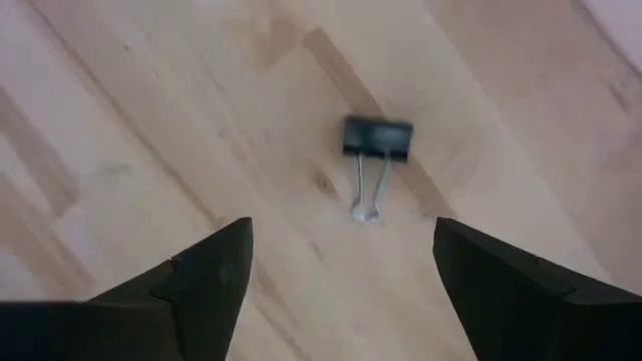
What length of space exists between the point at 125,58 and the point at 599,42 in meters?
0.234

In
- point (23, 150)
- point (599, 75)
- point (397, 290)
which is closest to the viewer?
point (599, 75)

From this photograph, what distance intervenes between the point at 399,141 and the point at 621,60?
0.333 ft

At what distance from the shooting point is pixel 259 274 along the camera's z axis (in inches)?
7.79

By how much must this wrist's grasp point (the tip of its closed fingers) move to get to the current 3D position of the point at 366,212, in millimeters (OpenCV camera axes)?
(15, 0, 68)

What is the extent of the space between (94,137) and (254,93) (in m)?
0.105

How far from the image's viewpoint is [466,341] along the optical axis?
18.5cm

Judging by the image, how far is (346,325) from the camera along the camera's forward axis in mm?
196

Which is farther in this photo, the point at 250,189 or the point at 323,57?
the point at 250,189

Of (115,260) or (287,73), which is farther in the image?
(115,260)

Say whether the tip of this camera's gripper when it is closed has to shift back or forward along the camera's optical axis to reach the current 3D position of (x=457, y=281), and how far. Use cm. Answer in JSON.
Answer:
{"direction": "back", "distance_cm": 1.7}

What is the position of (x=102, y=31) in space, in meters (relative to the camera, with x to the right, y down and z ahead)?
(-0.119, -0.081, 0.179)

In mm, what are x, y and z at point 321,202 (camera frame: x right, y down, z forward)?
(2, 13, 181)

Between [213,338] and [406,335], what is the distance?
14.9 cm

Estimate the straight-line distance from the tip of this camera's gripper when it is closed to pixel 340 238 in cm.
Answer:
7.6

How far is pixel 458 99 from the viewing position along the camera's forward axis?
6.20 inches

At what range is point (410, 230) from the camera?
176 millimetres

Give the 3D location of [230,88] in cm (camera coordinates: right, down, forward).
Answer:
(-4.7, -4.8, 17.5)

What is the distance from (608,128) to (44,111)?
30.5 centimetres

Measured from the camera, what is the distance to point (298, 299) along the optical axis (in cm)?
19.7

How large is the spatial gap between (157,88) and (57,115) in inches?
2.80

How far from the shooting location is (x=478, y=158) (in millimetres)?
162

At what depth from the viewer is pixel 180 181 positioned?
0.193 m

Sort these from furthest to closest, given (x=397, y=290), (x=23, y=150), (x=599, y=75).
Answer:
(x=23, y=150) → (x=397, y=290) → (x=599, y=75)

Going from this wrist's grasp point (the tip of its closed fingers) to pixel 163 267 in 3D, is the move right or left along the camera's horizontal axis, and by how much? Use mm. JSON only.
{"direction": "left", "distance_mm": 44}

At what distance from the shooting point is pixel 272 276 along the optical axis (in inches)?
7.74
